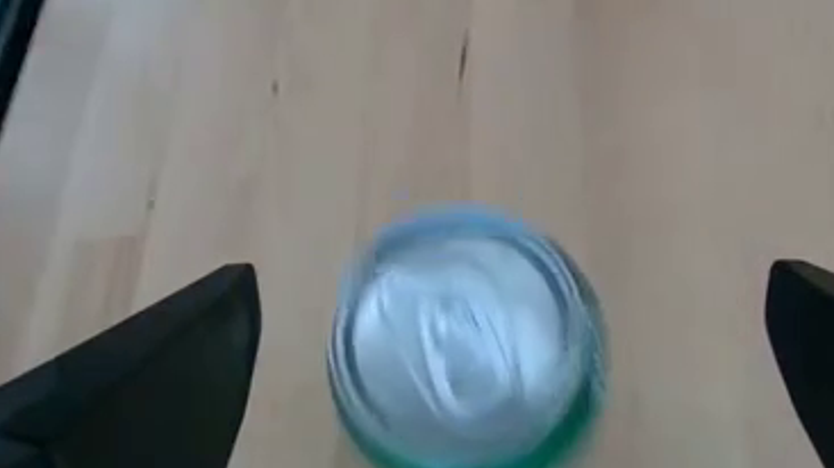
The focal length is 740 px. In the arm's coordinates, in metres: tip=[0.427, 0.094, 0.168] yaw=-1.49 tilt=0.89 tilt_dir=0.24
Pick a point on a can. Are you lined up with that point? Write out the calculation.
Can: at (469, 351)
Going straight down, the gripper lands at: (547, 382)
Offset right in the image ≈ -0.016 m
Offset up in the image ≈ 0.006 m
Image right, in the arm's axes = (cos(yaw), sin(yaw)) = (cos(-1.49), sin(-1.49)) = (0.081, -0.997)
Image up, in the arm's axes = (-sin(yaw), cos(yaw)) = (0.997, 0.081)
Move = offset right × image right + offset up × image up = -0.016 × (0.081, -0.997) + 0.006 × (0.997, 0.081) = (0.005, 0.016) m
New position = tip + move = (0.427, 0.094) + (0.005, 0.016) = (0.432, 0.110) m
Length of the move = √(0.005² + 0.016²) = 0.017 m
Lined up (within 0.02 m)? 0.017 < 0.02, so yes
